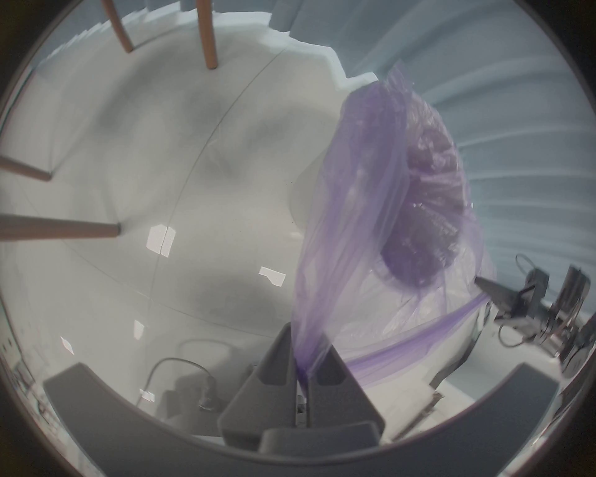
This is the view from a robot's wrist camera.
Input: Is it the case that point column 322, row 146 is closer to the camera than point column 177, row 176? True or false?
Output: False
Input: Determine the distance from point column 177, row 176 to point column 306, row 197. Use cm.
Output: 27.3cm
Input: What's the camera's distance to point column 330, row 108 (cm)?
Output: 33.3cm
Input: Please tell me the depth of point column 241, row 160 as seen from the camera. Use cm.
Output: 29.4cm
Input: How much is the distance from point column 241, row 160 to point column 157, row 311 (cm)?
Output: 38.2cm
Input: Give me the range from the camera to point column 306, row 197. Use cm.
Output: 34.1cm
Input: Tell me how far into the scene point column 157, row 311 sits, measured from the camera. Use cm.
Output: 27.1cm
